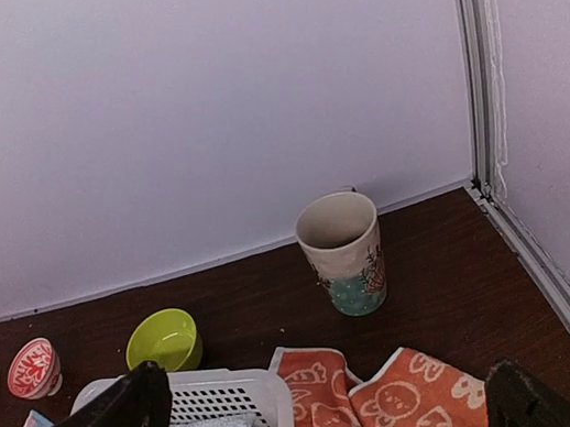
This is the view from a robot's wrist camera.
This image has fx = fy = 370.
From the camera's view, to reach the orange bunny towel @ 420,406, which way must the white basket @ 212,393 travel horizontally?
Right.
Is a 4.2 inches forward movement of the gripper going to undershoot the white basket @ 212,393 with the fingertips?
Yes.
